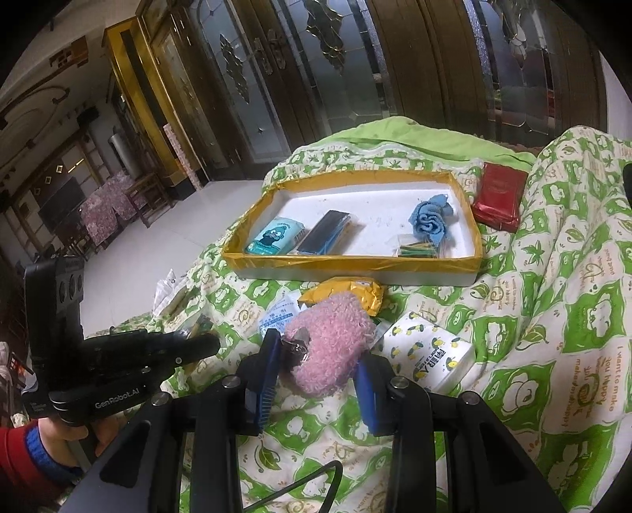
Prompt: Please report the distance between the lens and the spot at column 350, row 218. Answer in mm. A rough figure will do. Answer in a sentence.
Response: Seen from the camera, the spot at column 350, row 218 lies at a depth of 303 mm.

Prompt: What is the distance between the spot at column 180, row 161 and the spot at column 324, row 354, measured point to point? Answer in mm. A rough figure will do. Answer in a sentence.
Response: The direct distance between the spot at column 180, row 161 and the spot at column 324, row 354 works out to 2811 mm.

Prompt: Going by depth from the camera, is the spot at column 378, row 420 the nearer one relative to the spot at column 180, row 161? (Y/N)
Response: Y

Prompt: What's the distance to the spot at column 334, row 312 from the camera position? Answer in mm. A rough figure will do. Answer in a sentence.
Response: Seen from the camera, the spot at column 334, row 312 lies at a depth of 123 mm.

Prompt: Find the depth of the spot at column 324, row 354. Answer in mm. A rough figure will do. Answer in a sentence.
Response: The distance between the lens and the spot at column 324, row 354 is 108 mm.

